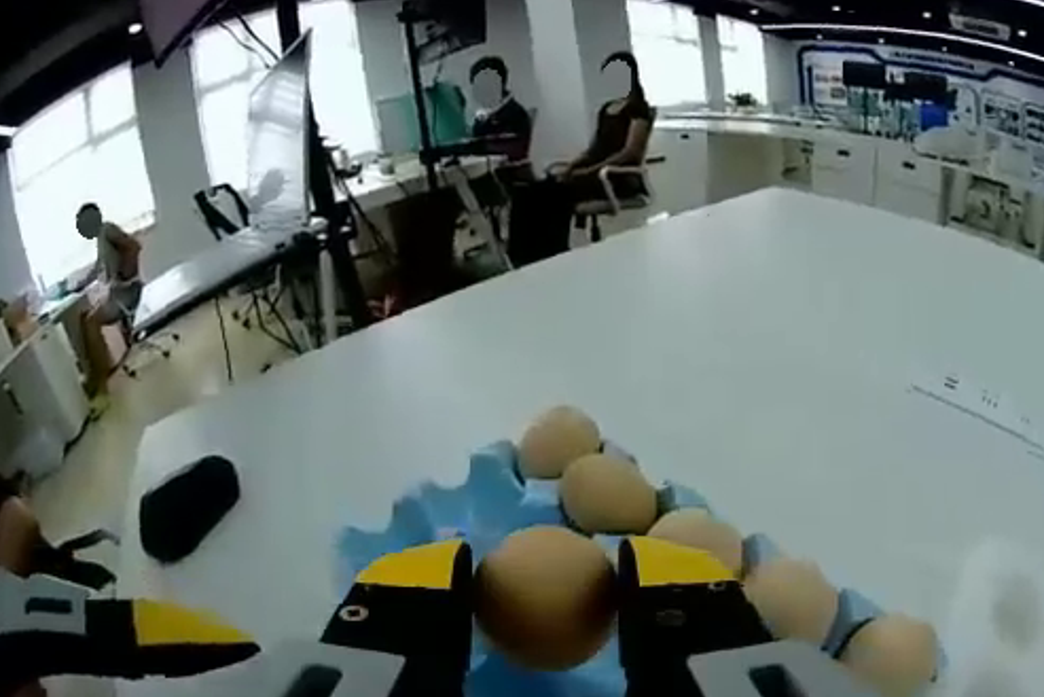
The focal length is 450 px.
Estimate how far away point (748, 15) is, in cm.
512.7
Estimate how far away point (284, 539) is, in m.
0.225
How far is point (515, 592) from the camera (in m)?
0.099
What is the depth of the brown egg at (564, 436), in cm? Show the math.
Actual size ≈ 4.3 cm
Endpoints: (519, 466), (590, 419)
Size in pixels = √((590 - 519)² + (466 - 419)²) = 85 px
Distance from the camera = focal length × actual size / size in pixels = 450 × 4.3 / 85 = 22.8 cm
